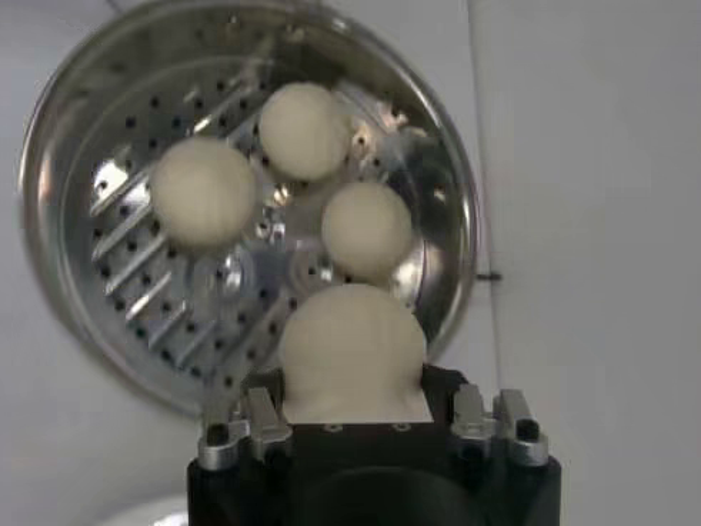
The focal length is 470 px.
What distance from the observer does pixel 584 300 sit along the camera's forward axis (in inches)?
19.83

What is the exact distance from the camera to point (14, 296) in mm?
422

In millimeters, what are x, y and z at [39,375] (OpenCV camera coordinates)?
(-285, 102, 415)

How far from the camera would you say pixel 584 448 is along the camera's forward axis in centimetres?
48.2

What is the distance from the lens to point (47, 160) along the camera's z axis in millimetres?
269

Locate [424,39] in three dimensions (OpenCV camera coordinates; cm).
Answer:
(10.3, -31.1, 66.2)

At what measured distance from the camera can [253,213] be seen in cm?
35.1

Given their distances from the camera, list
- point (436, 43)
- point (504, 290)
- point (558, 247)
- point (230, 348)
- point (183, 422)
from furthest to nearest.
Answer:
point (436, 43), point (504, 290), point (558, 247), point (183, 422), point (230, 348)

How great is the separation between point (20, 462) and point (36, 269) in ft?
0.859

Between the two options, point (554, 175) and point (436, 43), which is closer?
point (554, 175)

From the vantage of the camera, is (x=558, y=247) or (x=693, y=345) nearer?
(x=693, y=345)

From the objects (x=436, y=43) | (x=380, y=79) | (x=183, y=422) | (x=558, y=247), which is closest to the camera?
(x=380, y=79)

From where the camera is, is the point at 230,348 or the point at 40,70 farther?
the point at 40,70

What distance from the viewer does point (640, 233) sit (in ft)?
1.490

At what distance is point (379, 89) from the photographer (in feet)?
1.267

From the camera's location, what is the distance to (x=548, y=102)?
569 millimetres

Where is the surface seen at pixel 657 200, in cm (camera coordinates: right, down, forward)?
(28.2, -5.7, 44.0)

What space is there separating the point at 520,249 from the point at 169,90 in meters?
0.441

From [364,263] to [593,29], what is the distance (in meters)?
0.393

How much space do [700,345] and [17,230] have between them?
0.617m

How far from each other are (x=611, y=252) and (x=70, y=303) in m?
0.477

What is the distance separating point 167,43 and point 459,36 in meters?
0.483

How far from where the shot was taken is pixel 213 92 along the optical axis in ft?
1.242
